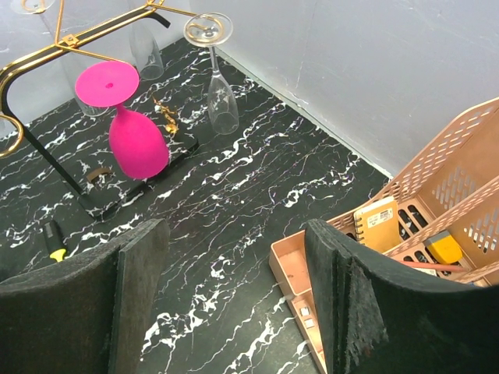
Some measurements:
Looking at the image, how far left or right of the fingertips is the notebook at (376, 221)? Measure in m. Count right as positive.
0.221
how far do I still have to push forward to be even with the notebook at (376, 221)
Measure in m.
0.195
